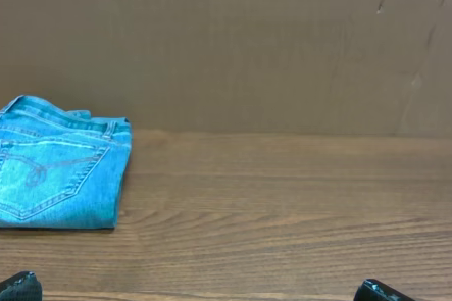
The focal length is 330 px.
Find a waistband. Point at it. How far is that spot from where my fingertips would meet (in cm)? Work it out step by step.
Where the fingertips would meet: at (197, 291), depth ~ 9.5 cm
Waistband: at (37, 106), depth ~ 52.7 cm
Ahead = object depth - fingertip depth = 52.7 - 9.5 = 43.2 cm
Right of the fingertips ~ -26.0 cm
Down from the fingertips ~ -14.2 cm
Distance = sqrt(ahead**2 + right**2 + down**2) = sqrt(43.2**2 + (-26.0)**2 + (-14.2)**2) = 52.4 cm
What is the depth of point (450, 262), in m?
0.34
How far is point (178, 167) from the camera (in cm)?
50.0
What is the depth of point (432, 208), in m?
0.42
